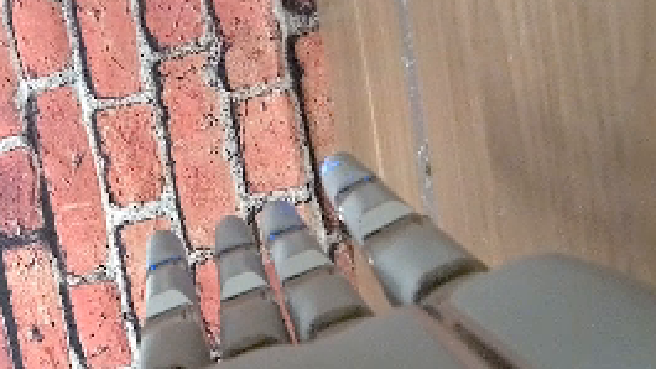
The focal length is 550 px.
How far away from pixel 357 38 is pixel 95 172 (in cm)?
28.5

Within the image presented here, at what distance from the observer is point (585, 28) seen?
0.166 meters

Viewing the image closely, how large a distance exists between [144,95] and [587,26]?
44.1 cm

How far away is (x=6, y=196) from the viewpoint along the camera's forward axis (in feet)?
1.676

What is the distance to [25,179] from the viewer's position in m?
0.514

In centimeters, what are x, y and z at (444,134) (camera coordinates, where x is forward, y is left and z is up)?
(27.6, -4.6, 2.0)

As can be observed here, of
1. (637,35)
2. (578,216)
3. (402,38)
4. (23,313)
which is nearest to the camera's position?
(637,35)

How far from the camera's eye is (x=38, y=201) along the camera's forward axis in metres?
0.516

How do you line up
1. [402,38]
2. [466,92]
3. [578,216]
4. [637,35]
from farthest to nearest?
[402,38], [466,92], [578,216], [637,35]

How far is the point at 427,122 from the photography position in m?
0.299

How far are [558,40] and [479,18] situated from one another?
50 millimetres

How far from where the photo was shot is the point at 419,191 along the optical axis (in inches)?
12.94

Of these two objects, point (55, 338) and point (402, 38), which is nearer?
point (402, 38)

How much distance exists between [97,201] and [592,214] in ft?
1.504

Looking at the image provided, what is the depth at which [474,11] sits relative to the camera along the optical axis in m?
0.228

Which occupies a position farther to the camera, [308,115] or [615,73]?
[308,115]

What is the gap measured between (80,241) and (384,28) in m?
0.358

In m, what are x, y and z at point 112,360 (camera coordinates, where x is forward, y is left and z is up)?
(0.532, 0.220, -0.169)

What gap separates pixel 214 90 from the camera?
1.782 ft

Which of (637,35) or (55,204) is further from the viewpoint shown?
(55,204)

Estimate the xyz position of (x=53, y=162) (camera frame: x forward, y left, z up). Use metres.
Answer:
(0.518, 0.278, 0.024)

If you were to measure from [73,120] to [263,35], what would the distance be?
0.671 feet

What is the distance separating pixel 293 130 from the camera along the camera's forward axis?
0.557 metres
